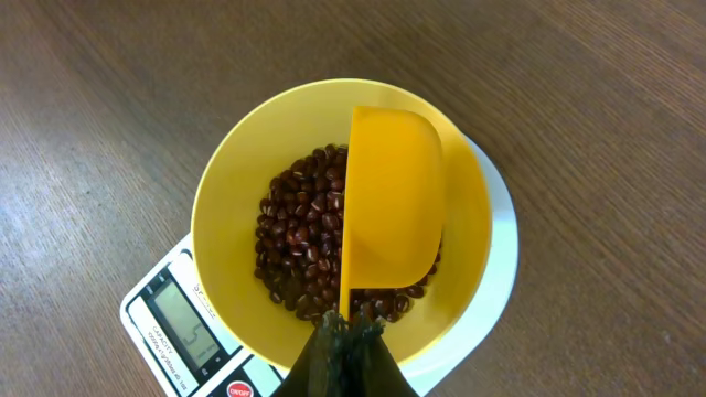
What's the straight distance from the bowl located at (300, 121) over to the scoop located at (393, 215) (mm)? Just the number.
85
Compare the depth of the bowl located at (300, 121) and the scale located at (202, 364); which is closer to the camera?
bowl
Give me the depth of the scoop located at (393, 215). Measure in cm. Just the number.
10.6
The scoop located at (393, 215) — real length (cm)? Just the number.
5.7
